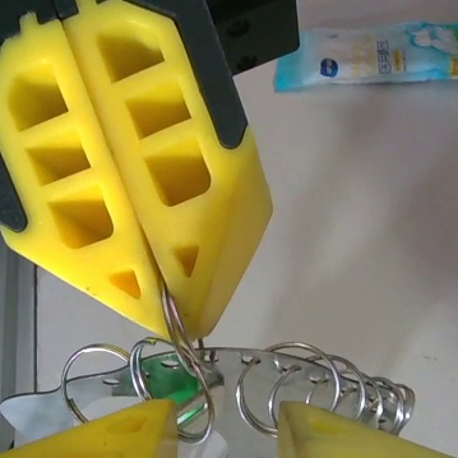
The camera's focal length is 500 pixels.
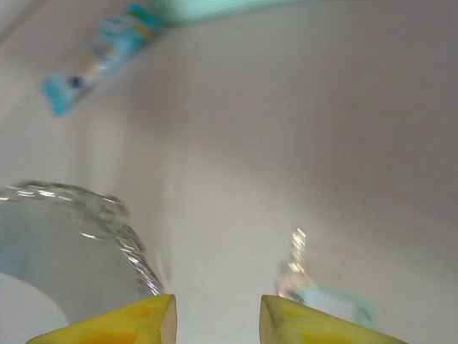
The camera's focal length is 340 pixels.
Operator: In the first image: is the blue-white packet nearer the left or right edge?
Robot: Right.
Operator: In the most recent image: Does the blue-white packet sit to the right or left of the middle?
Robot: Left.
